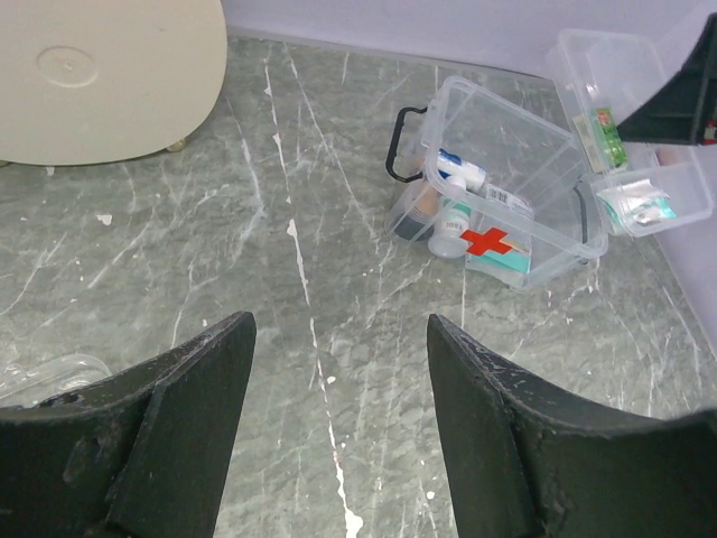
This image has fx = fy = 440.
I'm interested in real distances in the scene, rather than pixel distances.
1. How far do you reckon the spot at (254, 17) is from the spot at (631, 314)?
Best guess: 65.2 centimetres.
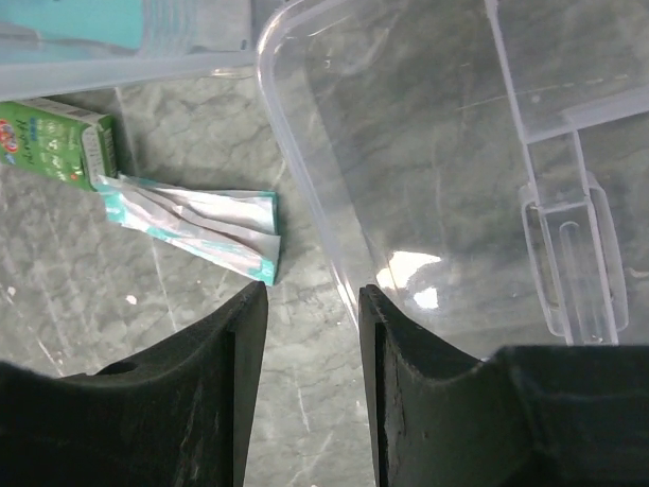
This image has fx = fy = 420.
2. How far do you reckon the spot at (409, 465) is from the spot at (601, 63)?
Best guess: 12.2 centimetres.
